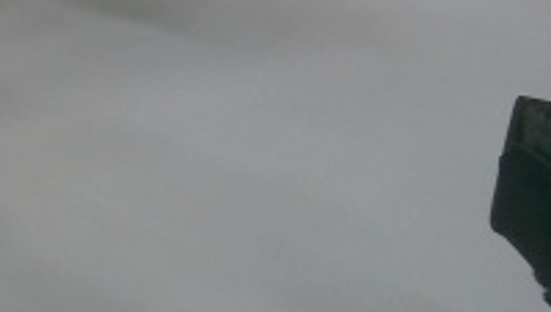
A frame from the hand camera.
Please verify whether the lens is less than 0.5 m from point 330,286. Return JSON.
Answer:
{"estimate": true}
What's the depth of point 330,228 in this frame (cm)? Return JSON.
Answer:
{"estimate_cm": 21.6}
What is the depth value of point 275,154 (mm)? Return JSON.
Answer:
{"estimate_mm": 243}
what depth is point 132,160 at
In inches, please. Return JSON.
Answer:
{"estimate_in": 9.3}
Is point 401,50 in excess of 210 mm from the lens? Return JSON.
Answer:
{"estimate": true}
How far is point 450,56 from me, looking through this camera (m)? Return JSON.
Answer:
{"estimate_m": 0.299}
